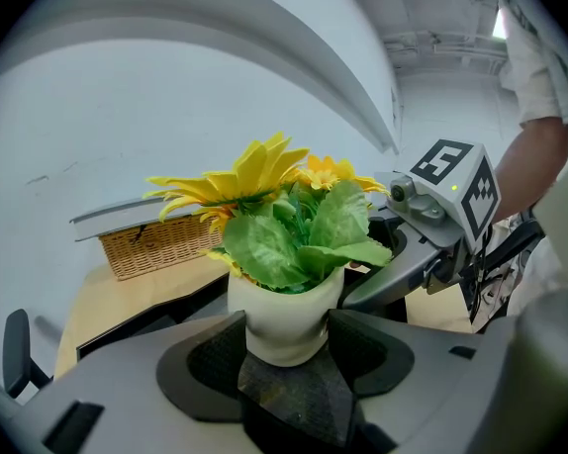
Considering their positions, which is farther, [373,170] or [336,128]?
[373,170]

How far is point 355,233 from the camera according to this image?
8.9 centimetres

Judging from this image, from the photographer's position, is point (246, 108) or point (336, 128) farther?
point (336, 128)

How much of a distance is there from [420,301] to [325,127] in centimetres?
86.5

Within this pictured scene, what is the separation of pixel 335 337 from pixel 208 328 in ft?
0.24

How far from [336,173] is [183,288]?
26.4 cm

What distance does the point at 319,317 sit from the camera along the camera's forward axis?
0.09 meters

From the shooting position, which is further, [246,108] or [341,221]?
[246,108]

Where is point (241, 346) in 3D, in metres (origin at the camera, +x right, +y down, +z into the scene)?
(-0.027, 0.075, 0.075)

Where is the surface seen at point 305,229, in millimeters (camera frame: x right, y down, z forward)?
(13, 2, 94)

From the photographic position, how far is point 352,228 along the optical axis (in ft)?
0.29

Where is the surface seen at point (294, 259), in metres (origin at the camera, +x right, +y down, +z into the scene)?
(0.006, 0.020, 0.090)

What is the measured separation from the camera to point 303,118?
599 millimetres

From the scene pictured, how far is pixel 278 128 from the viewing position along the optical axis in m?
0.52

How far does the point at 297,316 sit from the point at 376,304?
0.195ft

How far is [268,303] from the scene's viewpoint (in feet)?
0.27

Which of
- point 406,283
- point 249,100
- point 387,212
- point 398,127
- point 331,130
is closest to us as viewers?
point 406,283

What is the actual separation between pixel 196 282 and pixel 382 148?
231.8cm

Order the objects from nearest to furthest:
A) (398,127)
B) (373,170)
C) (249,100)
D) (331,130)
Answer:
1. (249,100)
2. (331,130)
3. (373,170)
4. (398,127)

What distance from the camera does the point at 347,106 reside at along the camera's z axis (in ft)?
2.81

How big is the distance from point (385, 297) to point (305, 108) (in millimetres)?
785

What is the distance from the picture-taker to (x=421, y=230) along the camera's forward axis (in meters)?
0.09

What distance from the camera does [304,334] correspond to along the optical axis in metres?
0.09
